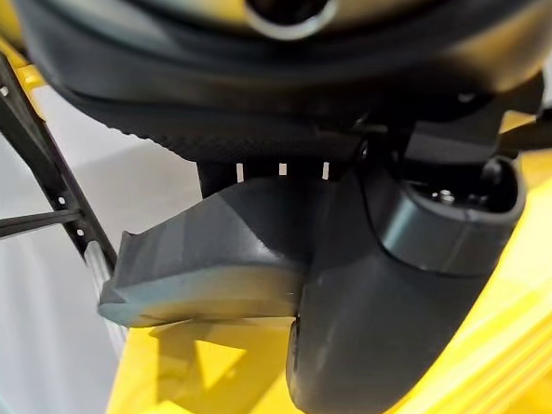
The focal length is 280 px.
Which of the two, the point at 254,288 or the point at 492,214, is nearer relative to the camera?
the point at 492,214

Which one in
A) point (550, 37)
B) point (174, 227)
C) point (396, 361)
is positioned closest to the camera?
point (550, 37)

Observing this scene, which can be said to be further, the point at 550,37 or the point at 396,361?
the point at 396,361

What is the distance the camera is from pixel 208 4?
0.047 meters

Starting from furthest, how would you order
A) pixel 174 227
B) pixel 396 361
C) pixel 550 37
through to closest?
pixel 174 227 > pixel 396 361 > pixel 550 37

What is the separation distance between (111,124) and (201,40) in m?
0.031

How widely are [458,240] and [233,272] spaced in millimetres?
65

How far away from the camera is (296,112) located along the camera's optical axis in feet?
0.204

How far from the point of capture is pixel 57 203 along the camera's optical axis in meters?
0.591

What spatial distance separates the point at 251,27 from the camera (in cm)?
5.0

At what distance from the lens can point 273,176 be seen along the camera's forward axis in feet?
0.332

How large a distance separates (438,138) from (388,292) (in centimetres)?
3.8

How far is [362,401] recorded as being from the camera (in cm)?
9.0

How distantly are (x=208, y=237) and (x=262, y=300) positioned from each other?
0.031 meters

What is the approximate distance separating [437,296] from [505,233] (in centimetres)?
2.0

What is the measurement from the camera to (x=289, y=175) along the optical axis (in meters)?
0.096

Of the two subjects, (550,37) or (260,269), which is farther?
(260,269)

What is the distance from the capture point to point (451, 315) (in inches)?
2.64

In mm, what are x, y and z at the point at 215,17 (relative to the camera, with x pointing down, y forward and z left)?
(-31, 50, 10)

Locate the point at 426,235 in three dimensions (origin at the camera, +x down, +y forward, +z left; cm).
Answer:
(0.6, 6.1, -3.3)

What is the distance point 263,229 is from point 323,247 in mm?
21

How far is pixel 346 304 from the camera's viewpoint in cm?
7.4

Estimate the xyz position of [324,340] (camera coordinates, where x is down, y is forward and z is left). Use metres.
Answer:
(0.040, 0.082, -0.014)
